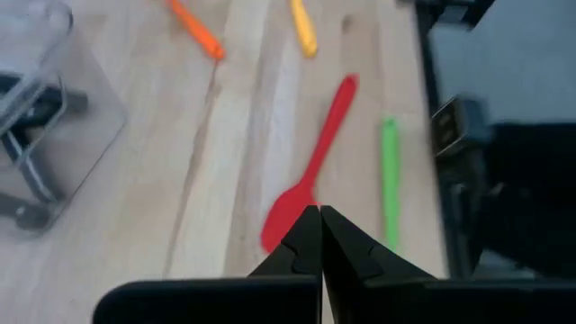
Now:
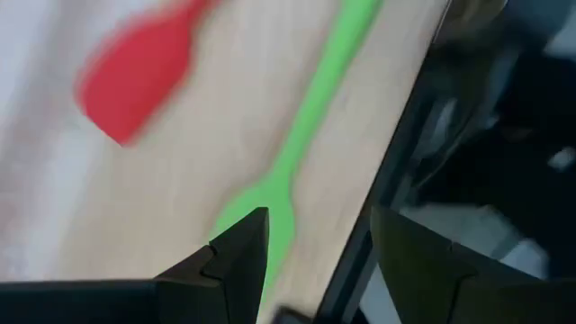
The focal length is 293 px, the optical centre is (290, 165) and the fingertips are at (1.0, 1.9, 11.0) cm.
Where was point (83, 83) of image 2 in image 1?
[261, 237]
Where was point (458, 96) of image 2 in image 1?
[462, 182]
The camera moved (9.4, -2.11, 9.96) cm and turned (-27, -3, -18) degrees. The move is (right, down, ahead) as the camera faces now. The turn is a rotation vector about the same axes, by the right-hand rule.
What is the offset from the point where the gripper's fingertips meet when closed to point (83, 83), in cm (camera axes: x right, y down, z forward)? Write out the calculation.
Match in image 1: (261, 237)
Lens distortion: small
Corrected for the turn = (261, 237) rotated by (27, 3, 18) degrees = (278, 88)
Parallax in x = 278 − 83 = 195 px
Pixels from centre = 278 − 290 = -12 px
Depth = (focal length × move right − pixels from centre × move ahead) / parallax = (293 × 9.4 − (-12) × 9.96) / 195 = (2754.2 − (-119.52)) / 195 = 2873.72 / 195 = 14.7 cm
Right of the camera = (x − centre x) × depth / focal length = (83 − 290) × 14.7 / 293 = -10.4 cm
Down from the camera = (y − centre y) × depth / focal length = (83 − 165) × 14.7 / 293 = -4.1 cm
Offset = (right, down, depth) − fingertips = (-10.4, -4.1, 14.7) − (1.0, 1.9, 11.0) = (-11.4, -6.0, 3.7) cm
Between the fingers? no
